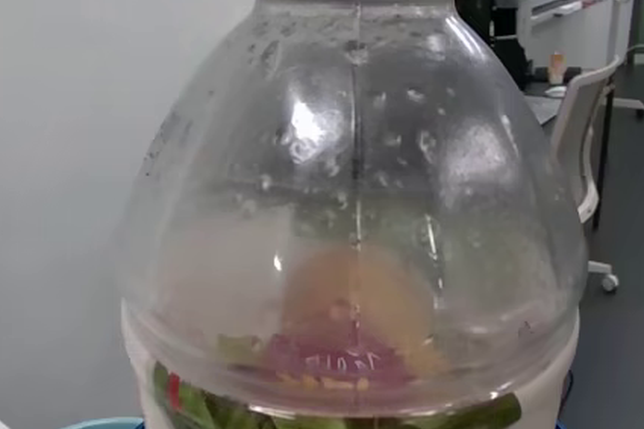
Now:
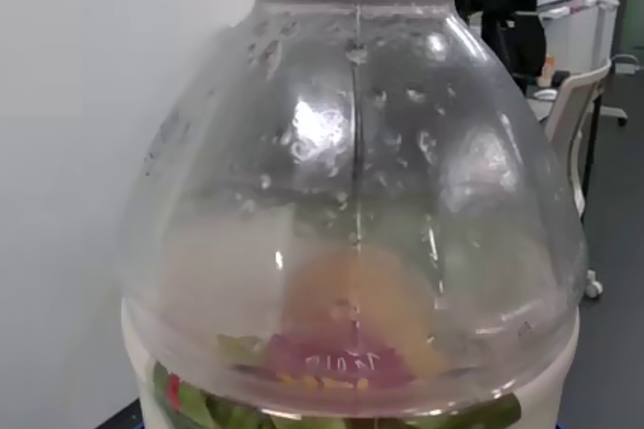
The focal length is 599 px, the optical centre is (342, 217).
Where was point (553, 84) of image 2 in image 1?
[564, 80]
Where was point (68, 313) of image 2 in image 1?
[101, 317]
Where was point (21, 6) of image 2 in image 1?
[50, 32]
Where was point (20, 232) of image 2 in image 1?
[54, 243]
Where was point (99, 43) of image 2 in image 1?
[121, 62]
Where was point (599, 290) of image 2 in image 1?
[615, 283]
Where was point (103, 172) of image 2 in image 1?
[129, 183]
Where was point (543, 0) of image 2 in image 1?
out of view
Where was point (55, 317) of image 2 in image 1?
[88, 321]
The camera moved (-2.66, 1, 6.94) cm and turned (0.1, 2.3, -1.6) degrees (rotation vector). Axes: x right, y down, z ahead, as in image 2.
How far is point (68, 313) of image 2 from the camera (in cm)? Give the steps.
Match in image 1: (101, 317)
Lens distortion: small
With the camera's turn undone = (101, 317) rotated by (-0.1, -2.3, 1.6) degrees = (70, 313)
Shift in x = 70 - 68 = 2 px, too small to triangulate
Depth ~ 156.4 cm
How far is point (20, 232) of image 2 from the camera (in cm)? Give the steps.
Match in image 1: (54, 243)
Lens distortion: small
With the camera's turn undone = (54, 243) rotated by (-0.1, -2.3, 1.6) degrees = (23, 236)
Shift in y = 236 - 232 = 4 px, too small to triangulate
Depth ~ 139.8 cm
